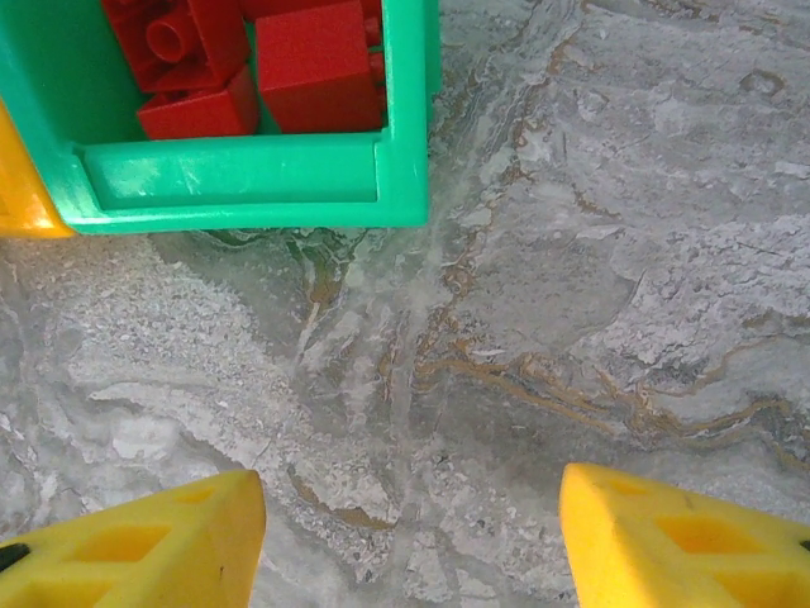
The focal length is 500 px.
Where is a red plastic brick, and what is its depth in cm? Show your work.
Pixel: (181, 44)
Edge pixels: (120, 46), (248, 46)
Size in the image = 248 - 120 = 128 px
Real size ≈ 4.6 cm
Depth = focal length × real size / size in the image = 500 × 4.6 / 128 = 18.0 cm
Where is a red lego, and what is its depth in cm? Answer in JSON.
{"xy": [322, 79], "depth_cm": 16.5}
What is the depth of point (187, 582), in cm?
6.5
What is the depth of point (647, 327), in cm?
16.4
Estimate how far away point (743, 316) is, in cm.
16.2
